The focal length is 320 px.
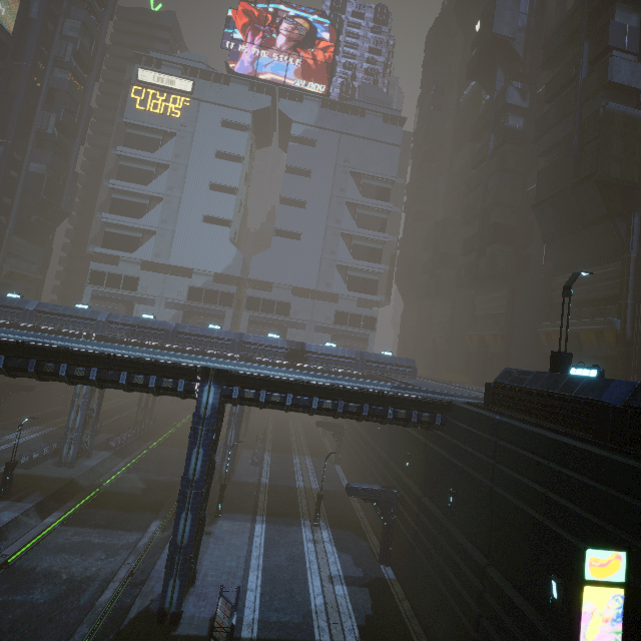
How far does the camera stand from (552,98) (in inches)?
1206

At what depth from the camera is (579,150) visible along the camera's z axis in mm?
26109

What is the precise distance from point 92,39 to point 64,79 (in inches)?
418

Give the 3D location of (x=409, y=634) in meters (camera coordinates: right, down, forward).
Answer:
(4.52, 16.01, 16.34)

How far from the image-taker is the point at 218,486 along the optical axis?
2919cm

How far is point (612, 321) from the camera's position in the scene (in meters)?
23.4

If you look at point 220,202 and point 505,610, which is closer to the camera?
point 505,610

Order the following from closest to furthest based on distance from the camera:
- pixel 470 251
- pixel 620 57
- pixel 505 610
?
1. pixel 505 610
2. pixel 620 57
3. pixel 470 251

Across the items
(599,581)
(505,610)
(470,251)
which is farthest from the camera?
(470,251)

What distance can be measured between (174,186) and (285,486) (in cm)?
5138

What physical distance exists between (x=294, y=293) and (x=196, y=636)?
163ft

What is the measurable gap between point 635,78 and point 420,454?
32.4 metres

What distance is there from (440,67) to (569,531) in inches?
3156

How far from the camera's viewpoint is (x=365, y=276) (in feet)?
195

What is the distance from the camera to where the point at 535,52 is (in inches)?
1497

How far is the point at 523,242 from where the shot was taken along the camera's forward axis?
3575 cm

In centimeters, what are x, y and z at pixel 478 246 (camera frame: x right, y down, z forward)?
(1850, -863, 3759)

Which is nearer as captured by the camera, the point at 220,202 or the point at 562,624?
the point at 562,624

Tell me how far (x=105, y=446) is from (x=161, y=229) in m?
35.9

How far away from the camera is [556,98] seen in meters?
30.5

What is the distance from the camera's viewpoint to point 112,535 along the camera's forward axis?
22.1 metres

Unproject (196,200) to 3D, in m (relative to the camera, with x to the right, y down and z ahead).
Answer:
(-21.65, -20.95, 56.09)

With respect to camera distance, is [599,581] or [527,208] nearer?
[599,581]
